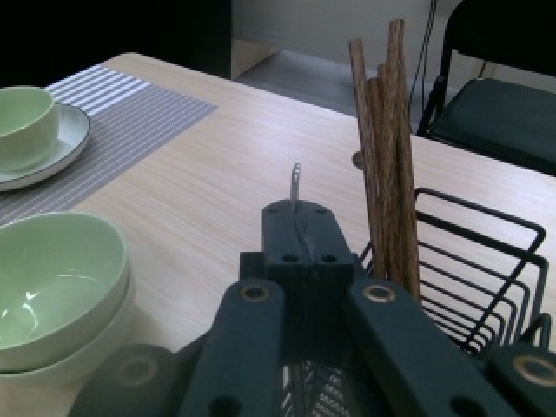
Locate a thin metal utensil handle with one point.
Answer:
(294, 181)

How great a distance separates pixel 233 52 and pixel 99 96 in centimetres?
149.8

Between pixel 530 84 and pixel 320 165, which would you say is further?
pixel 530 84

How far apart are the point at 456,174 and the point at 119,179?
402 mm

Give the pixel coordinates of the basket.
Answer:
(492, 252)

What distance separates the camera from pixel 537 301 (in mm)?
185

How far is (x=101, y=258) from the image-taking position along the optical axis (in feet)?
0.966

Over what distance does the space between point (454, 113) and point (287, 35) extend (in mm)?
991

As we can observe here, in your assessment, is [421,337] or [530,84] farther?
[530,84]

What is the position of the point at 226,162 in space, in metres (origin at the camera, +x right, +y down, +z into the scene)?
(-0.065, -0.058, 0.471)

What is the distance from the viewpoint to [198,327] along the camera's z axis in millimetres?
310

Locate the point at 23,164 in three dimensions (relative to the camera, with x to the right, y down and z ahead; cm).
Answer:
(-30.2, -5.3, 43.1)

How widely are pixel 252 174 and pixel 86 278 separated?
0.220 metres

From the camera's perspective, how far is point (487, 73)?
4.573 feet

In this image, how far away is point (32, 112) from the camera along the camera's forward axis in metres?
0.473

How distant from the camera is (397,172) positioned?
0.217 meters

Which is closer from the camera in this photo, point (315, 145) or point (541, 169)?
point (315, 145)

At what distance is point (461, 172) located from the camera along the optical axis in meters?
0.458

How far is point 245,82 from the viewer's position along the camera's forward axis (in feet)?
6.741
